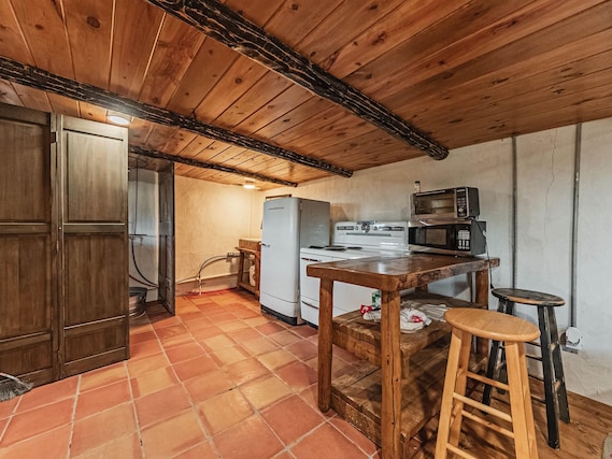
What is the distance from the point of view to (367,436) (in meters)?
1.44

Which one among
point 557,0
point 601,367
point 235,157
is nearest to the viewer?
point 557,0

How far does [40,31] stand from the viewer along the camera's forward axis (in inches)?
40.0

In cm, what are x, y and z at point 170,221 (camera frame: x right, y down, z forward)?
(-182, -10, 312)

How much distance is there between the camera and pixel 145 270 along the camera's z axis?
3.61 metres

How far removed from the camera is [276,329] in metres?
2.85

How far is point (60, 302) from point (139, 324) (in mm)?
1259

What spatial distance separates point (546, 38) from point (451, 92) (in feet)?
1.51

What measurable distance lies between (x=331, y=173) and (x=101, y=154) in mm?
2540

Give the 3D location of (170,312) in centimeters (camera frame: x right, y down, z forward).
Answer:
(-185, 113, 316)

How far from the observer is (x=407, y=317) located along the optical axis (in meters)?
1.52

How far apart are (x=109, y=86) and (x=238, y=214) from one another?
11.1ft

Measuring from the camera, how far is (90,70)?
1.29 m

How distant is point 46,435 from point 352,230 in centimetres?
303

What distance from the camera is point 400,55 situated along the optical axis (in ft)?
3.98

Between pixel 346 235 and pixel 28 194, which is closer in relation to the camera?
pixel 28 194

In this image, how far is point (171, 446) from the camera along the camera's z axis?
126 cm

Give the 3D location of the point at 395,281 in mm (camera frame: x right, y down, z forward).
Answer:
(404, 239, 1141)

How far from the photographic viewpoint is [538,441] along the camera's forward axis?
1.49m

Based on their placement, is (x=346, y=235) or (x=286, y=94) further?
(x=346, y=235)

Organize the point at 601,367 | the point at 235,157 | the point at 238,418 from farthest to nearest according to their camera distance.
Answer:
the point at 235,157 → the point at 601,367 → the point at 238,418

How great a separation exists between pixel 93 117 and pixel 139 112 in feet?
2.12

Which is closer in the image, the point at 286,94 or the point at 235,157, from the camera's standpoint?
the point at 286,94
